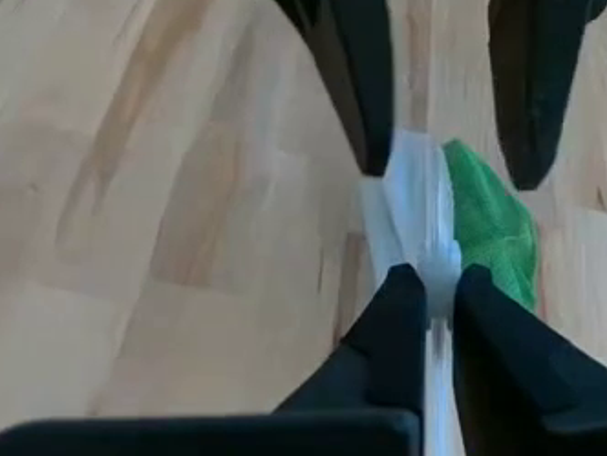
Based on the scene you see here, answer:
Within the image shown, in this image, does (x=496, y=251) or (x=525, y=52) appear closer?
(x=525, y=52)

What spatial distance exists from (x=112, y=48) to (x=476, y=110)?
0.22m

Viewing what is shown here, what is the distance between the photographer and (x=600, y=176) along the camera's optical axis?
36.7 cm

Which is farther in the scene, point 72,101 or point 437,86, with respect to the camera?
point 437,86

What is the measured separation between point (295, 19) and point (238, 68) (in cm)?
24.3

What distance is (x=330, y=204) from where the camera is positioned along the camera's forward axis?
0.32 m

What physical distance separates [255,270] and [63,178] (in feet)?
0.33

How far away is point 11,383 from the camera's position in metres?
0.25

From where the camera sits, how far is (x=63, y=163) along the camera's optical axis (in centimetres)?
29.8

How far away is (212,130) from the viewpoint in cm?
32.5

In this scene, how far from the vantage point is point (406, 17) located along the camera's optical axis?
404mm

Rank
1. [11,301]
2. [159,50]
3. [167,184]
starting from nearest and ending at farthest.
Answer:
[11,301] < [167,184] < [159,50]

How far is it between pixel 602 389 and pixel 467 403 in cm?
2.6

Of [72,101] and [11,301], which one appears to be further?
[72,101]

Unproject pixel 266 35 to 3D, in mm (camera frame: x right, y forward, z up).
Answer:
(-22, 367, 119)

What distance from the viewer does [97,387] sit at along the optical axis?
0.25 meters

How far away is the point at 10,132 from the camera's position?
30.1 centimetres

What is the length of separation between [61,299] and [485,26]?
33.1cm

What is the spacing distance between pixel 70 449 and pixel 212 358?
0.23 meters

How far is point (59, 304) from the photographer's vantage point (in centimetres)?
26.7

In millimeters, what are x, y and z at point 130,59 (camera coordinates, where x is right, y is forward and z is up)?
(-94, 337, 94)

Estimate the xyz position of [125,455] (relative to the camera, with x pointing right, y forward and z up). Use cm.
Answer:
(-1.1, 3.8, -1.4)

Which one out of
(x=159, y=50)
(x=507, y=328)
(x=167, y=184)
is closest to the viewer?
(x=507, y=328)
